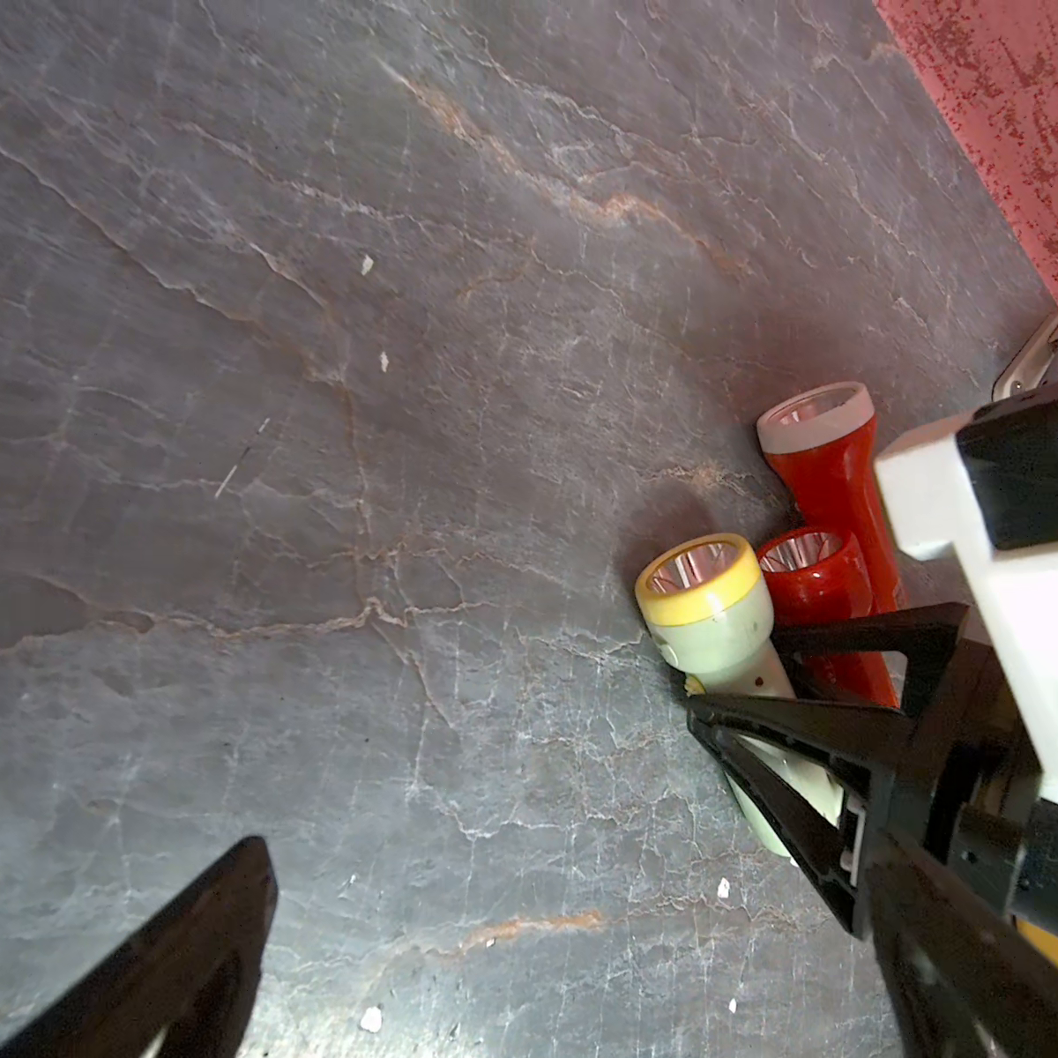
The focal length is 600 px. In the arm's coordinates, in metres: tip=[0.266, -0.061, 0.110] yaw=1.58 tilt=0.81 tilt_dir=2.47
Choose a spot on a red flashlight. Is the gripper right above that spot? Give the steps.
Red flashlight: at (814, 560)
Where the gripper would land: (385, 745)
Error right in the image ≈ 0.168 m
Error up in the image ≈ 0.056 m
Image right, in the arm's axes = (cos(yaw), sin(yaw)) = (cos(1.58), sin(1.58)) = (-0.009, 1.000)
Image up, in the arm's axes = (-sin(yaw), cos(yaw)) = (-1.000, -0.009)
Move = error right × image right + error up × image up = 0.168 × (-0.009, 1.000) + 0.056 × (-1.000, -0.009) = (-0.058, 0.167) m
Goal = tip + move = (0.266, -0.061) + (-0.058, 0.167) = (0.208, 0.106) m
Distance to move = √((-0.058)² + 0.167²) = 0.177 m
Lined up (within 0.02 m)? 0.177 ≥ 0.02, so no
